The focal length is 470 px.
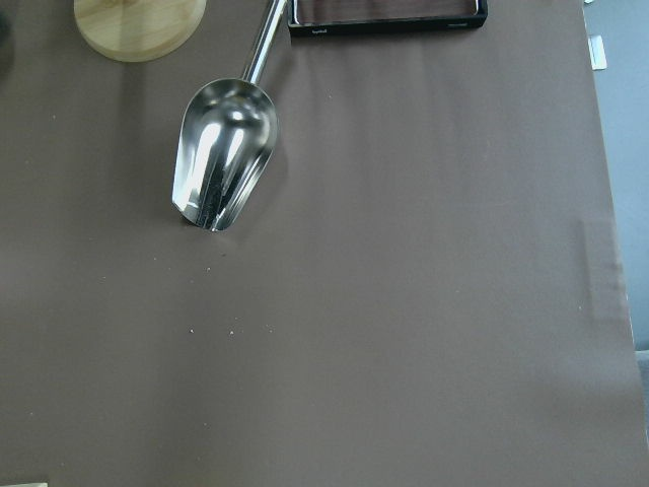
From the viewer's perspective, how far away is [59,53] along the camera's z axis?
524 millimetres

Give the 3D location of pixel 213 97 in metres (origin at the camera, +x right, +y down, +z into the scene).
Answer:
(-0.109, -0.140, 0.457)

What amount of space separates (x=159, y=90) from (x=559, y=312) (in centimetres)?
46.7

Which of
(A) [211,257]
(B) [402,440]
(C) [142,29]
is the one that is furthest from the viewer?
(C) [142,29]

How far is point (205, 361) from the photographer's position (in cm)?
45.1

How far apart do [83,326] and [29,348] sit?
57 millimetres

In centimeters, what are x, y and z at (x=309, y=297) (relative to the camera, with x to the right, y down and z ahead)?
(-1.6, 5.4, 45.7)

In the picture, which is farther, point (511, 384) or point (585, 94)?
point (585, 94)

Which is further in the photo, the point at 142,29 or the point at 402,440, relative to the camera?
the point at 142,29

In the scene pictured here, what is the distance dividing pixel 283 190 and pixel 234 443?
248 mm

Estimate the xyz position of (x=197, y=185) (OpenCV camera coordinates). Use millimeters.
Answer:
(-127, -56, 462)

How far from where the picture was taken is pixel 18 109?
0.514 metres

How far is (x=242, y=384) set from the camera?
0.445 metres

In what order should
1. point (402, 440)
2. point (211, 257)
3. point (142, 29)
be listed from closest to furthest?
1. point (402, 440)
2. point (211, 257)
3. point (142, 29)

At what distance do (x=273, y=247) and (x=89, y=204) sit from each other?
19.9 cm

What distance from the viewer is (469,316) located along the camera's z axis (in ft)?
1.463

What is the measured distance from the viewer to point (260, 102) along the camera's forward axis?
45.2 centimetres

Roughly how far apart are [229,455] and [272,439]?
0.042 meters

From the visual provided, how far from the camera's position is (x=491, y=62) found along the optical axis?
49.4 cm

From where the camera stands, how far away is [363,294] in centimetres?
45.5

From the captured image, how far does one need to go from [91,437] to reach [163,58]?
1.302 feet

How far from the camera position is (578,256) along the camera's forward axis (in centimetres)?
45.1

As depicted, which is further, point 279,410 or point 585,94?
point 585,94
